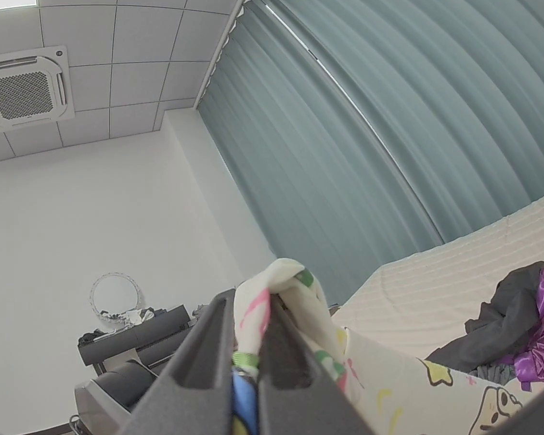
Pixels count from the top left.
Seen from the camera, the surface at (260, 156) lies further off than the surface at (361, 35) by about 1.15 m.
Seen from the camera, the surface at (70, 365) lies further off than the surface at (418, 161) by about 0.33 m.
From the look of it, the surface at (34, 159) is 2.06 m from the camera.
Looking through the camera, the surface at (365, 255) is about 1.94 m away.
The z-distance from the camera to the surface at (57, 262) is 1.96 m.
The distance separating the surface at (418, 161) and the surface at (34, 159) is roughly 3.72 m.
